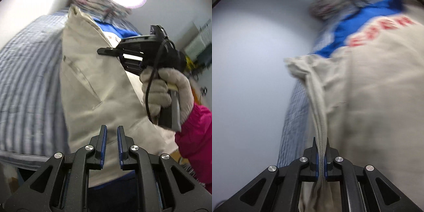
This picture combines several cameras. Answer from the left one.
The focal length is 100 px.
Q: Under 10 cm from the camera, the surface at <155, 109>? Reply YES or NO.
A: NO
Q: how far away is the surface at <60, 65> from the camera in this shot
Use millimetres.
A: Its depth is about 240 mm.
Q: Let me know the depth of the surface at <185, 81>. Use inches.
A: Roughly 4.8 in from the viewpoint.
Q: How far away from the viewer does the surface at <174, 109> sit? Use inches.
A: Approximately 5.2 in.
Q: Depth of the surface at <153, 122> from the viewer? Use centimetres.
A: Somewhere near 15.2 cm.
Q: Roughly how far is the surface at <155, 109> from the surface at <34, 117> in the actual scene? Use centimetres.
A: 22.3 cm
